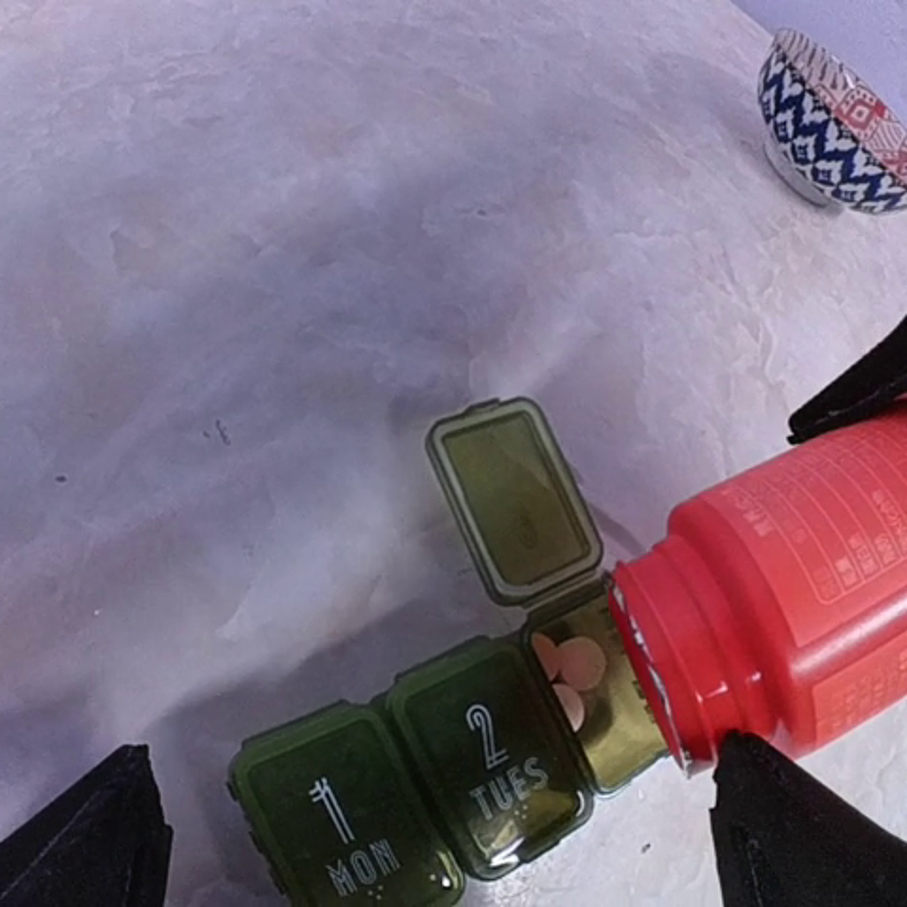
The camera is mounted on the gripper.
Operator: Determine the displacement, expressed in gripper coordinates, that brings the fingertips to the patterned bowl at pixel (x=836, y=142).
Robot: 181 mm to the right, 108 mm up, 210 mm forward.
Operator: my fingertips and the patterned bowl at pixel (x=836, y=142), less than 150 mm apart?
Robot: No.
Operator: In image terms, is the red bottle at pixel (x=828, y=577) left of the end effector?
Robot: No.
